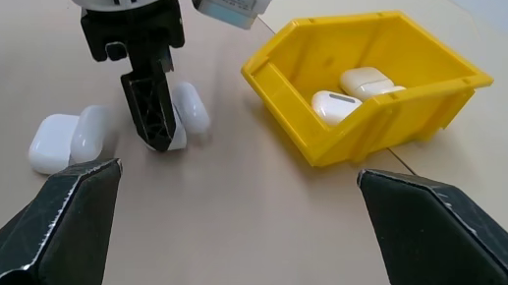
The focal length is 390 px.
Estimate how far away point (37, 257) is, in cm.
5.8
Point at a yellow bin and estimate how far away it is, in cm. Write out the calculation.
Pixel: (305, 59)
Endpoints: (322, 17), (414, 139)
Size in the image = sqrt((414 - 322)^2 + (139 - 17)^2) = 153 px
Real size: about 13.1 cm
Depth = focal length * real size / size in the image = 390 * 13.1 / 153 = 33.4 cm
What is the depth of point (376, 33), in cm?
36.9
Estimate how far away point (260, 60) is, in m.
0.321
